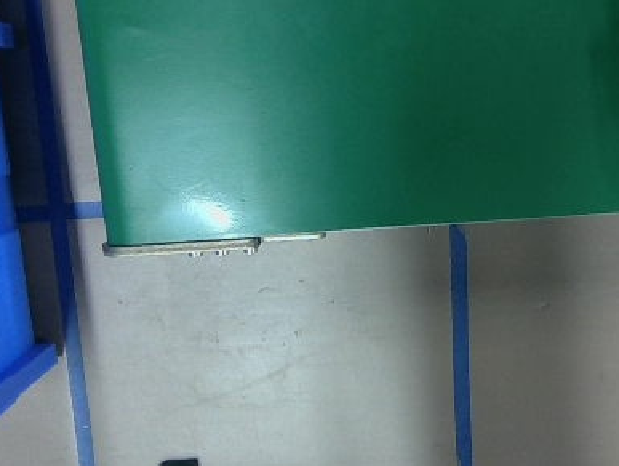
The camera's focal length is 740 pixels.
From where this photo was taken, how far away is the spot at [130, 370] (centimeters)? Reply in plain English.
=> The scene depth at the spot at [130, 370] is 47.6 centimetres.
what depth is the spot at [221, 372] at
Report lengths in centimeters. Reply in plain English.
=> In camera coordinates, the spot at [221, 372] has a depth of 47.2 centimetres.
How far back from the lens is the spot at [235, 317] (centimeters)? Reply in plain English.
=> From the lens, the spot at [235, 317] is about 46.4 centimetres away.
How far does the camera sit from the spot at [168, 327] (centimeters)? Reply in plain English.
=> The camera sees the spot at [168, 327] at a depth of 46.9 centimetres.
